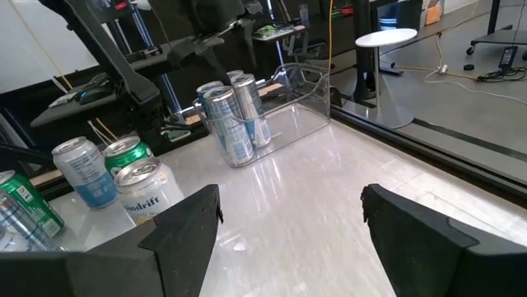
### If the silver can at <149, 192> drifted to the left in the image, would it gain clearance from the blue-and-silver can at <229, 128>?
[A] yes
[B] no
[A]

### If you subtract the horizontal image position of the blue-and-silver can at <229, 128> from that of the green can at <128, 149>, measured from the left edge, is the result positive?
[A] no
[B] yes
[A]

